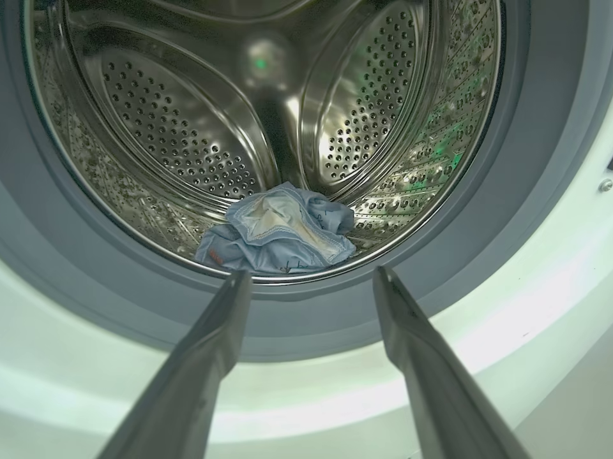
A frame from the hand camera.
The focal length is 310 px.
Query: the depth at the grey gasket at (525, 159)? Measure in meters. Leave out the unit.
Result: 0.179
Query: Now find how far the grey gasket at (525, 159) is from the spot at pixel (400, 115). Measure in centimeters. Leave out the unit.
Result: 29.9
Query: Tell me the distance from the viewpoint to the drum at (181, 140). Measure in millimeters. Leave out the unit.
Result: 436
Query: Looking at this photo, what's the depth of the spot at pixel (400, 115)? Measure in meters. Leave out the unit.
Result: 0.449
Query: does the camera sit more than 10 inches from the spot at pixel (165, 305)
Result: No.
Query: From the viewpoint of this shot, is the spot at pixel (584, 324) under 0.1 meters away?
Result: No.
